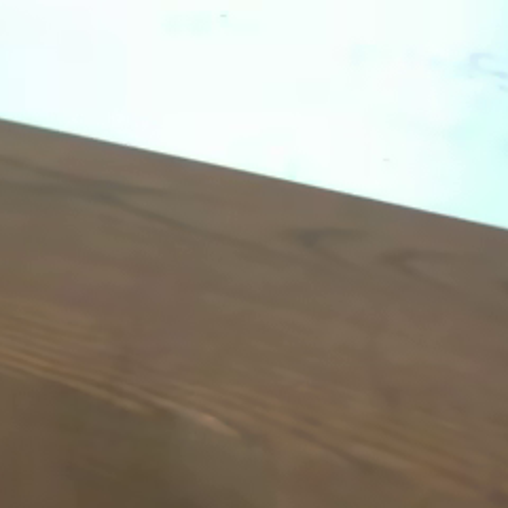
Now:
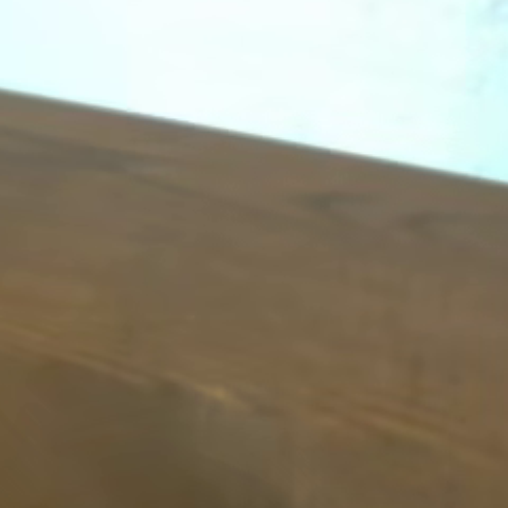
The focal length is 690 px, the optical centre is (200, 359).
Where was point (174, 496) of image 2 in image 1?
out of view
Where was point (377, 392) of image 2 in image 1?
[356, 421]
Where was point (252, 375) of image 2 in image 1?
[240, 403]
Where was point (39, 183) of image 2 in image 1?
[39, 211]
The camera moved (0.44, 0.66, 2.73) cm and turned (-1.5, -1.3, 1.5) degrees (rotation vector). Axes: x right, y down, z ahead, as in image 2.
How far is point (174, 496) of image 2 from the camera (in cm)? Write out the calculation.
In image 1: out of view, so can't triangulate
Depth ≈ 37.4 cm
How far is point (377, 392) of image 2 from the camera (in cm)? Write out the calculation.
In image 1: (356, 421)
Lens distortion: small
With the camera's turn undone = (356, 421) rotated by (1.5, 1.3, -1.5) degrees = (374, 399)
Shift in y = 399 - 392 = 7 px, too small to triangulate
Depth ≈ 44.0 cm
